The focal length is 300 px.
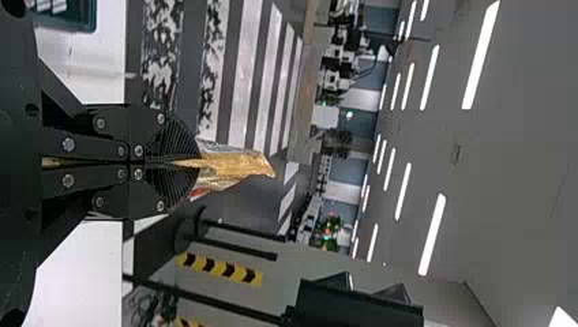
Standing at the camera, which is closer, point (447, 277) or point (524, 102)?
point (524, 102)

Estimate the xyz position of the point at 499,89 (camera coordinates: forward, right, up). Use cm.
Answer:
(301.3, 216.4, 75.1)

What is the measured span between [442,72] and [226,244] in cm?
473.6

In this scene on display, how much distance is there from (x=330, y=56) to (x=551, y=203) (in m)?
7.57

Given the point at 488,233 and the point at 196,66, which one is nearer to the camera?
the point at 196,66

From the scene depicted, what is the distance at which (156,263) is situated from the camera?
2.34 metres

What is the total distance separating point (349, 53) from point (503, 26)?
259.34 inches

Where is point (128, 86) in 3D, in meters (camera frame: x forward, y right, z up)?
(1.702, -0.928, 0.439)

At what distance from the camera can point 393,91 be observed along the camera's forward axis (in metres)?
10.78

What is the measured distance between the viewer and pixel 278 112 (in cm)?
529.1

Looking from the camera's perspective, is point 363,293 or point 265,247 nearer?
point 363,293

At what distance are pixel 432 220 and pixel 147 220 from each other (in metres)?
3.65

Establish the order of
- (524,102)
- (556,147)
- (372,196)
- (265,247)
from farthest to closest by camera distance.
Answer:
(372,196), (265,247), (524,102), (556,147)

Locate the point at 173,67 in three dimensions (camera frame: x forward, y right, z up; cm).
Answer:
(209.0, -81.8, 67.3)

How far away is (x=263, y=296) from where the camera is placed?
2583 millimetres

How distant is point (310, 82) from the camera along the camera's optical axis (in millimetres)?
7291

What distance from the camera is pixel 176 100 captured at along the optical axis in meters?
2.20

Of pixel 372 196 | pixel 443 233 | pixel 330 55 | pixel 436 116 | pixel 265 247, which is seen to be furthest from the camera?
pixel 372 196

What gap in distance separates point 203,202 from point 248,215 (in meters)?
1.77

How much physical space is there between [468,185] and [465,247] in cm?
68.4

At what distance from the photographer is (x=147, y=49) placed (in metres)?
1.81

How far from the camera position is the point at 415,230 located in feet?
16.22

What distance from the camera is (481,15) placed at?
3.91 m
